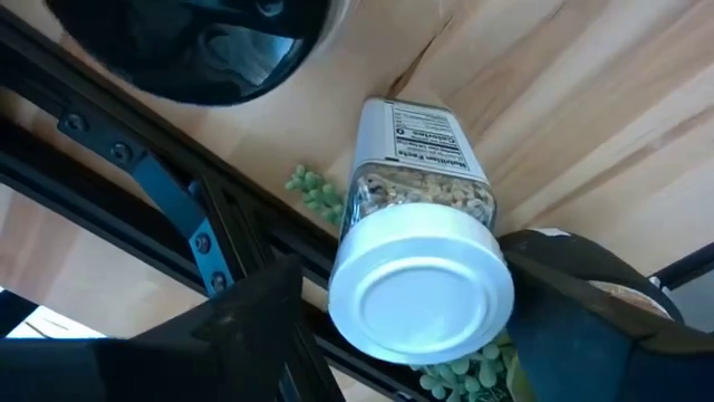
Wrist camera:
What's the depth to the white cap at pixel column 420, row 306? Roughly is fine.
Around 9 centimetres.

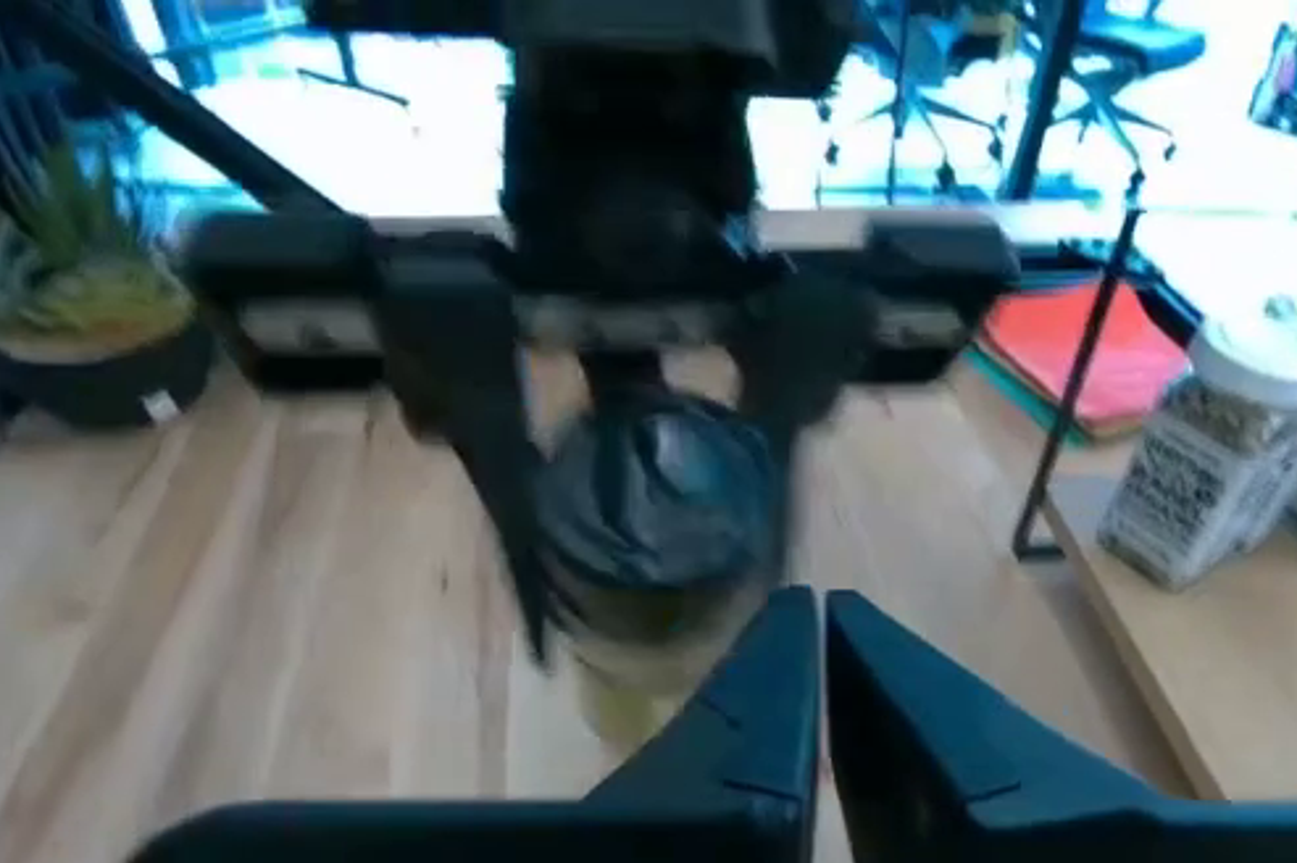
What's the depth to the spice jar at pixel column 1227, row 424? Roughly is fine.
Around 31 centimetres.

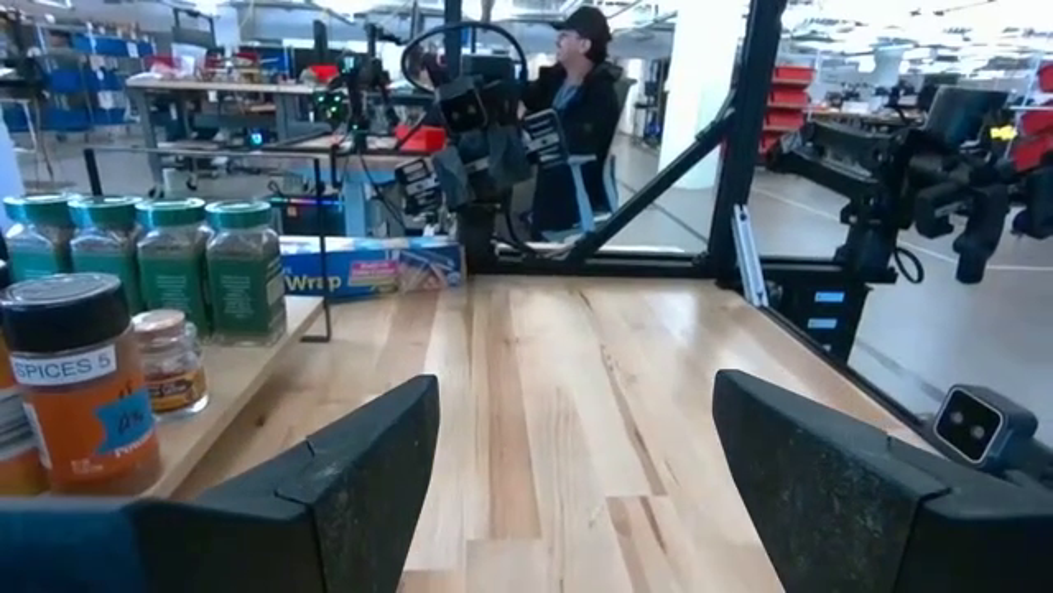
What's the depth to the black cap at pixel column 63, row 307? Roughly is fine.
Around 22 centimetres.

